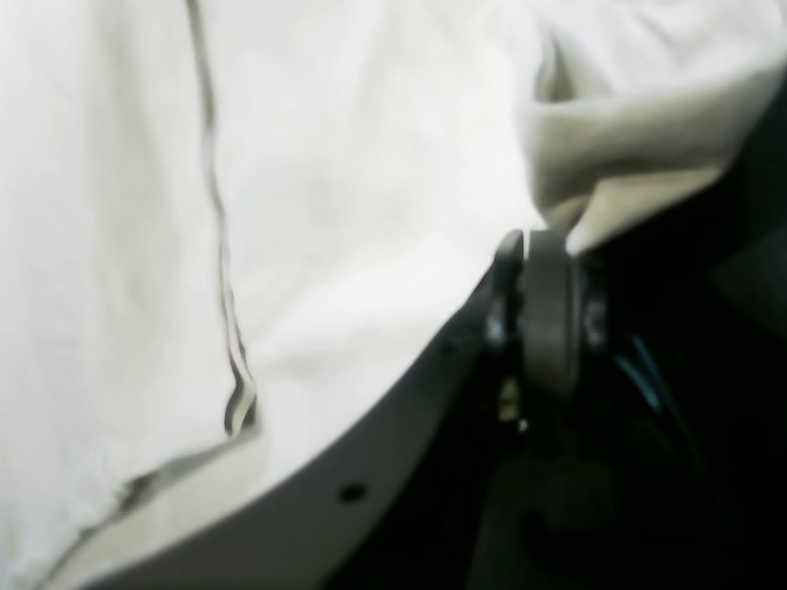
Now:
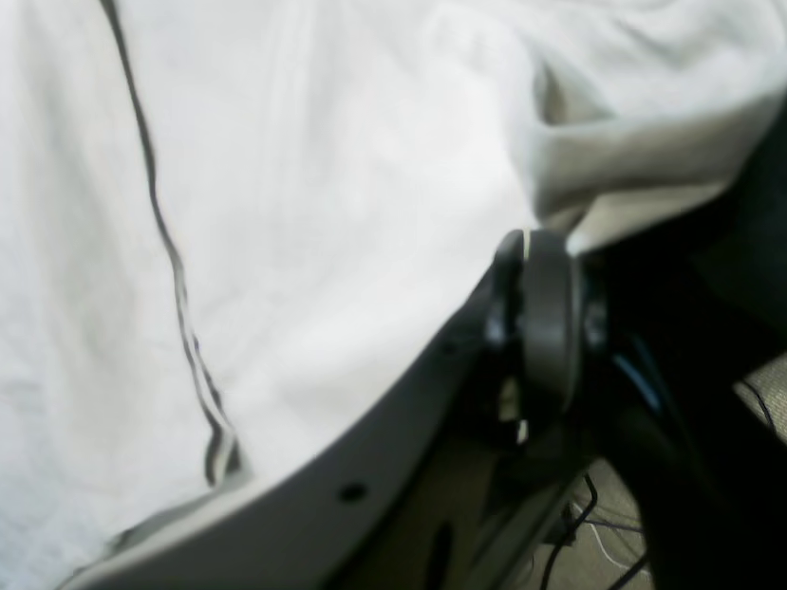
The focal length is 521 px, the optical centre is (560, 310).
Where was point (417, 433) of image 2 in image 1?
on the gripper
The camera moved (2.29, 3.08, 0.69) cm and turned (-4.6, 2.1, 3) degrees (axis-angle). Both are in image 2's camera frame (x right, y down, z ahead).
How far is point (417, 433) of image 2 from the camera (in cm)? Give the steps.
In image 1: it moves with the camera, so can't triangulate
Depth by eye ≈ 6.7 cm
